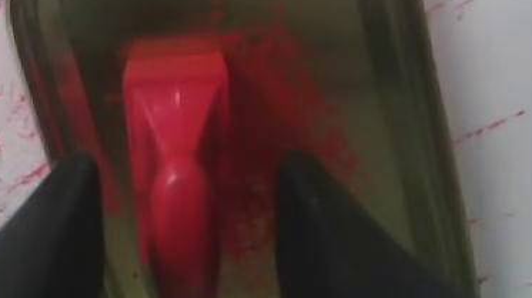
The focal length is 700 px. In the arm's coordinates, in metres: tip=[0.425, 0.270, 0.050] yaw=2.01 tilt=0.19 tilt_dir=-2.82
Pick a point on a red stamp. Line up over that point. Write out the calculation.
Red stamp: at (176, 113)
Going straight down, the gripper lands at: (196, 247)
Gap right in the image ≈ -0.004 m
Gap up in the image ≈ 0.024 m
Image right, in the arm's axes = (cos(yaw), sin(yaw)) = (cos(2.01), sin(2.01)) = (-0.425, 0.905)
Image up, in the arm's axes = (-sin(yaw), cos(yaw)) = (-0.905, -0.425)
Move = gap right * image right + gap up * image up = -0.004 * (-0.425, 0.905) + 0.024 * (-0.905, -0.425) = (-0.020, -0.014) m
Goal = tip + move = (0.425, 0.270) + (-0.020, -0.014) = (0.405, 0.256) m
Distance to move = sqrt((-0.020)^2 + (-0.014)^2) = 0.024 m
Lined up already (within 0.02 m)? 0.024 >= 0.02, so no
